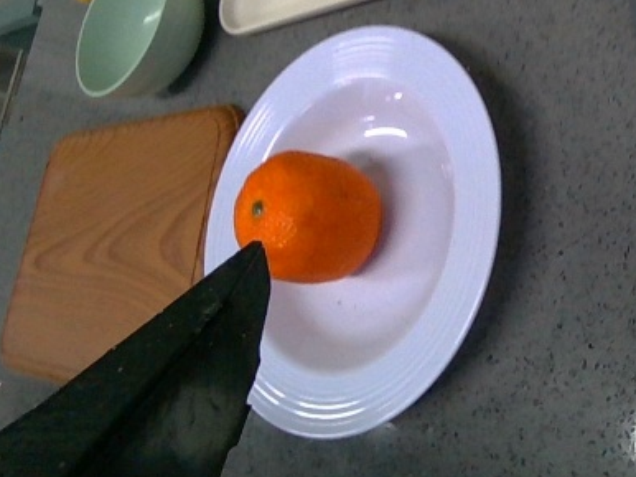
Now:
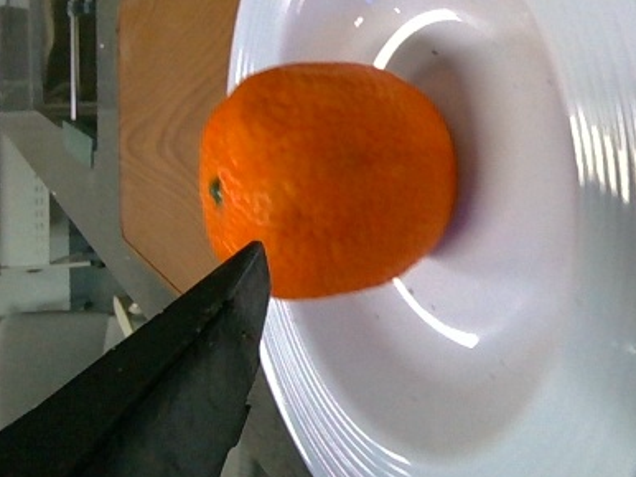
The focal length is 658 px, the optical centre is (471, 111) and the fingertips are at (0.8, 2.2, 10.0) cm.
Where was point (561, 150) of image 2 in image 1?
[445, 200]
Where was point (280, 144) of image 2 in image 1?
[306, 179]
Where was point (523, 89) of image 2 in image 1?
[424, 173]
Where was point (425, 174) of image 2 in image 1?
[371, 209]
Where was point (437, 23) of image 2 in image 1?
[374, 144]
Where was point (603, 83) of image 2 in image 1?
[472, 164]
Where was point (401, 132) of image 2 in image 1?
[361, 187]
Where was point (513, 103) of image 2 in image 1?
[417, 183]
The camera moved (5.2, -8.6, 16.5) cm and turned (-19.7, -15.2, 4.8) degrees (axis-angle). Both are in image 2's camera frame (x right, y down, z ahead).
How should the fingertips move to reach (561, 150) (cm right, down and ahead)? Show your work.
Same point in image 1: (445, 200)
Lens distortion: small
Corrected for the turn = (445, 200) rotated by (19.7, 15.2, -4.8) degrees = (623, -36)
Parallax in y = -36 - 150 = -186 px
Pixels from centre = -36 - 111 = -147 px
Depth = (focal length * move down - pixels from centre * move ahead) / parallax = (658 * (-8.6) - (-147) * 16.5) / (-186) = (-5658.8 - (-2425.5)) / (-186) = -3233.3 / (-186) = 17.4 cm
Right of the camera = (x - centre x) * depth / focal length = (561 - 471) * 17.4 / 658 = 2.4 cm
Down from the camera = (y - centre y) * depth / focal length = (150 - 111) * 17.4 / 658 = 1.0 cm
Offset = (right, down, depth) - fingertips = (2.4, 1.0, 17.4) - (0.8, 2.2, 10.0) = (1.6, -1.2, 7.4) cm
Would closing now pinch that exact spot? no
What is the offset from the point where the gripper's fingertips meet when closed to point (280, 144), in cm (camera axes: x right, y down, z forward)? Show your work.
Same point in image 1: (306, 179)
Lens distortion: small
Corrected for the turn = (306, 179) rotated by (19.7, 15.2, -4.8) degrees = (480, -44)
Parallax in x = 480 - 280 = 200 px
Pixels from centre = 480 - 471 = 9 px
Depth = (focal length * move right - pixels from centre * move ahead) / parallax = (658 * 5.2 - 9 * 16.5) / 200 = (3421.6 - 148.5) / 200 = 3273.1 / 200 = 16.4 cm
Right of the camera = (x - centre x) * depth / focal length = (280 - 471) * 16.4 / 658 = -4.8 cm
Down from the camera = (y - centre y) * depth / focal length = (144 - 111) * 16.4 / 658 = 0.8 cm
Offset = (right, down, depth) - fingertips = (-4.8, 0.8, 16.4) - (0.8, 2.2, 10.0) = (-5.6, -1.4, 6.4) cm
Would closing now pinch that exact spot? no
